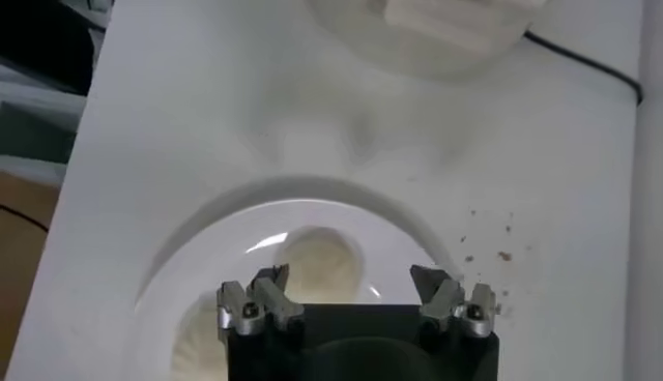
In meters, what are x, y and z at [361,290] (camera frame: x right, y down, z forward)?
(0.025, 0.094, 0.337)

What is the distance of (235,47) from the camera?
353 millimetres

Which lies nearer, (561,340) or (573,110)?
(561,340)

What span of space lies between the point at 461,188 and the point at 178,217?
29.0 cm

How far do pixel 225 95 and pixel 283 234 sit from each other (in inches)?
6.00

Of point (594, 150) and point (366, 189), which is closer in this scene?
point (366, 189)

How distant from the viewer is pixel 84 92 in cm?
81.3

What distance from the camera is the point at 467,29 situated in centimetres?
24.4

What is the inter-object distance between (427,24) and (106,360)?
0.384 meters

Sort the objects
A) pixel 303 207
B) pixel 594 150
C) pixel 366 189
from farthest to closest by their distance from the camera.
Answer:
pixel 594 150 > pixel 366 189 > pixel 303 207

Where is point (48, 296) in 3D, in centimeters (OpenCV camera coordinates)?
(-25.5, 9.1, 30.2)

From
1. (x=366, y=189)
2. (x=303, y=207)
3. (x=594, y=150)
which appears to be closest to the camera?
(x=303, y=207)

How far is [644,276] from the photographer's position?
1.237ft

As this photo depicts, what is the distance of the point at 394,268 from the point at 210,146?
21.7cm

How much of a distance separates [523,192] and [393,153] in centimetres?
15.4

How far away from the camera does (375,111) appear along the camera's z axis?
14.42 inches

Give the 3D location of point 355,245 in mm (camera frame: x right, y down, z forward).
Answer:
(20, 50, 333)

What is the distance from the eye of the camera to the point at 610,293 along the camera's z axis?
380 mm

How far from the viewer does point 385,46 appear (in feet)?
1.230

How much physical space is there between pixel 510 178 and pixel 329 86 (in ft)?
0.728

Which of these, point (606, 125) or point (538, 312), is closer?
point (538, 312)

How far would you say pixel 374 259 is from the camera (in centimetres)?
33.5

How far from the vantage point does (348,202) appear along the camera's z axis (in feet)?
1.153
